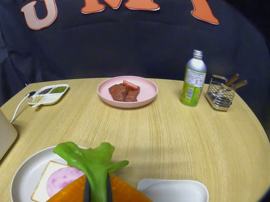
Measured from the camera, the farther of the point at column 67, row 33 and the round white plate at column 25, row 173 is the point at column 67, row 33.
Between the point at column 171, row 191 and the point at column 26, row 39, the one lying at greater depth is the point at column 26, row 39.
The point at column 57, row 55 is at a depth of 671 mm.
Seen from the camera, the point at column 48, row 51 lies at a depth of 660 mm.
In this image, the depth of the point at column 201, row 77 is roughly 340 mm.
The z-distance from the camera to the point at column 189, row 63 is 347 mm.
